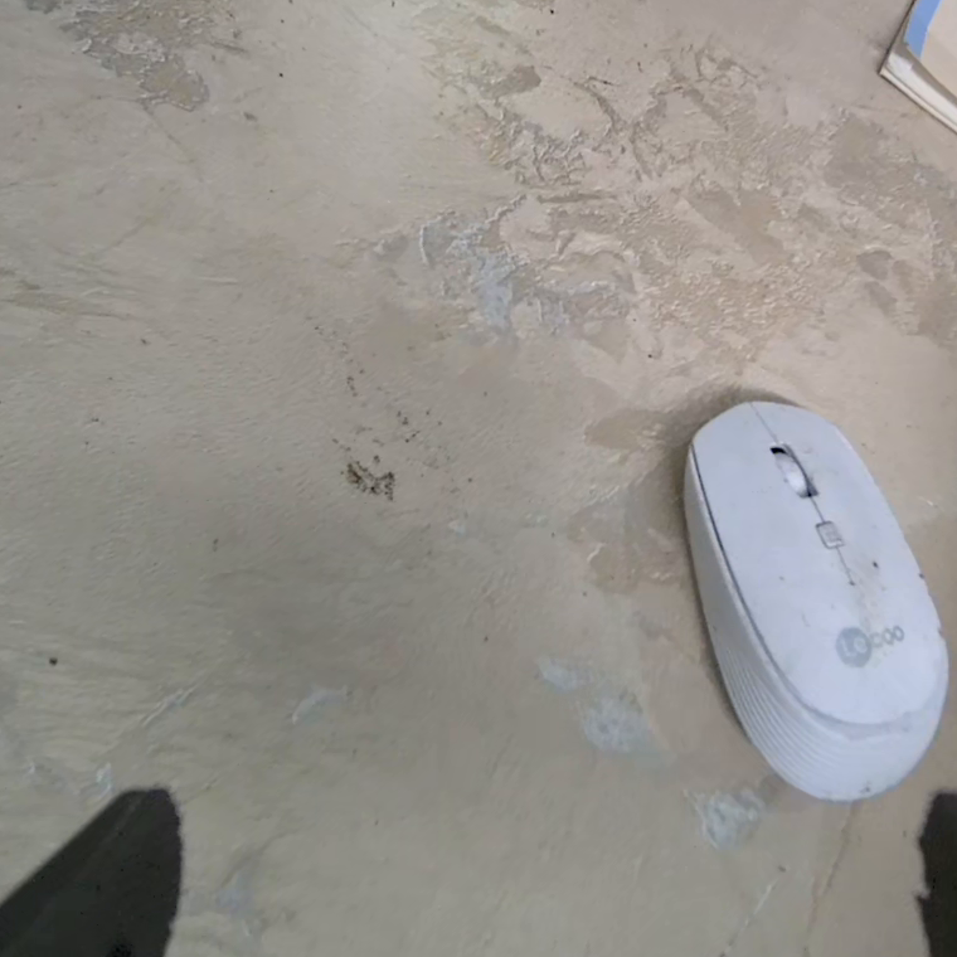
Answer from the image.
The white mouse at <814, 588> is roughly 57 mm across.
The z-distance from the camera to the white mouse at <814, 588> is 211 mm.
